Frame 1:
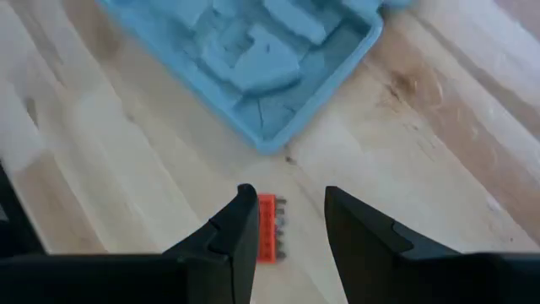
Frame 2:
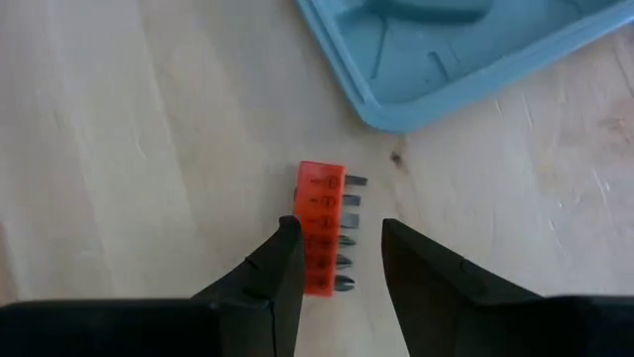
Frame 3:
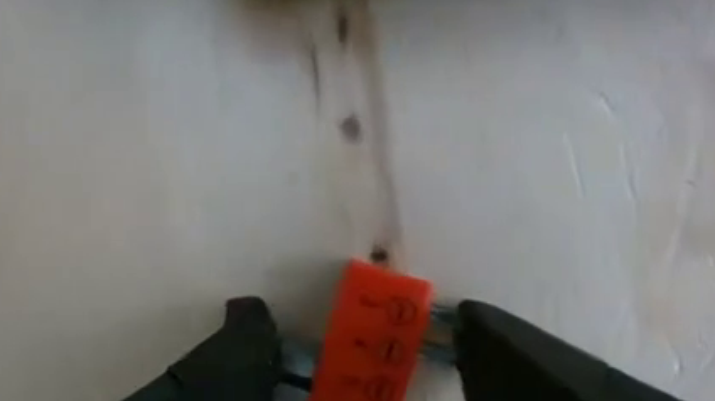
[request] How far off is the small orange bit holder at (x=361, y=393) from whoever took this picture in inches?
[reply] 3.6
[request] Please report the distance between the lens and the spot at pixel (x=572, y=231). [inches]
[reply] 3.9
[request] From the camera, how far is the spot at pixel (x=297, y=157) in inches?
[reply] 3.8
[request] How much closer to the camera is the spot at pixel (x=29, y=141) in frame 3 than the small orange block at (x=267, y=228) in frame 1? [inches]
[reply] 4.1
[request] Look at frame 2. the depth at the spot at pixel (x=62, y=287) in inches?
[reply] 5.4
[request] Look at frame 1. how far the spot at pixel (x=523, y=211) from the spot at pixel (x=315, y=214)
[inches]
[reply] 5.1
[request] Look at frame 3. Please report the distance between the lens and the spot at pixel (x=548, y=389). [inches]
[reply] 2.8
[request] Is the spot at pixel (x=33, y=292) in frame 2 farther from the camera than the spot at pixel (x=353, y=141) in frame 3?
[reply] Yes.
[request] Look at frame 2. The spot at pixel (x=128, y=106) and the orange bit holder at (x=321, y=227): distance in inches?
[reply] 3.9
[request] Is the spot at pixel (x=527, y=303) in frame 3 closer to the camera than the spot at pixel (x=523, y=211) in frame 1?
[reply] Yes.
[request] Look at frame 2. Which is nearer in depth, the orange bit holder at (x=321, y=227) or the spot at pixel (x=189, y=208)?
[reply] orange bit holder at (x=321, y=227)
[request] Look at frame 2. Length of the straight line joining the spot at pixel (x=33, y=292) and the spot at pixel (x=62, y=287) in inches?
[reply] 0.6
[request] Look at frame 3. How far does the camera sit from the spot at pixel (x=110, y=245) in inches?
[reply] 3.7
